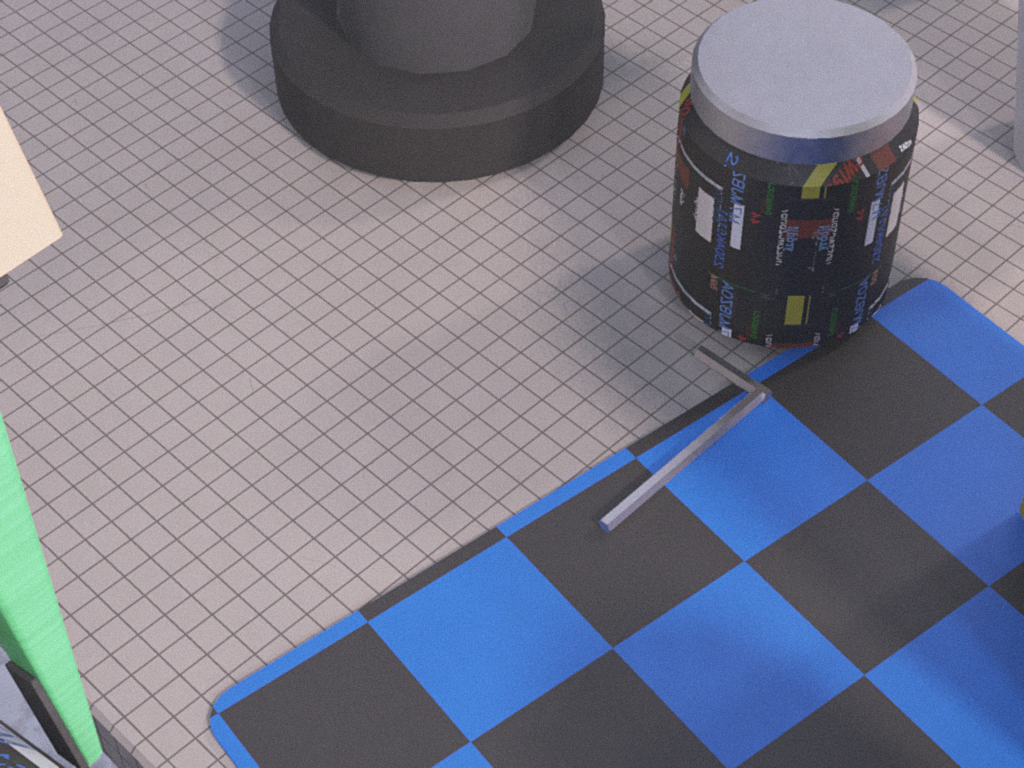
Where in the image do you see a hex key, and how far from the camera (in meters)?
[700,442], 0.646 meters

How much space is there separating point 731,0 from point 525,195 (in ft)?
0.509

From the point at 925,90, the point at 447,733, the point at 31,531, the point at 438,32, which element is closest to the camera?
the point at 31,531

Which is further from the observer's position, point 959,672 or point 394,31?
point 394,31

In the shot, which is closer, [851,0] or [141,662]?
[141,662]

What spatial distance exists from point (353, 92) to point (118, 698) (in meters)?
0.263

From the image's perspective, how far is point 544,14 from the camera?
2.499 feet

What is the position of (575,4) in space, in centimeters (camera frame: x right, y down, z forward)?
(2.6, -15.5, 76.6)

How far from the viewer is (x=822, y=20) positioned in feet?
2.108

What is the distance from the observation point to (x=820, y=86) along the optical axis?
0.619 meters

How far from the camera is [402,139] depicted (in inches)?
28.60

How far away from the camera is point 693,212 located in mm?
652

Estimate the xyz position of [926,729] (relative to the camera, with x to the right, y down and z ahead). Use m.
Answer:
(0.127, 0.106, 0.574)

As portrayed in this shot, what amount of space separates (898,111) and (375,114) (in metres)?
0.211

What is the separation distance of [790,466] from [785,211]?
0.289 feet

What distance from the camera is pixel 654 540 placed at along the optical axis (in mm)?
624

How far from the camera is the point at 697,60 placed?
629 mm

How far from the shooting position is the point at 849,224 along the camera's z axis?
0.632 m
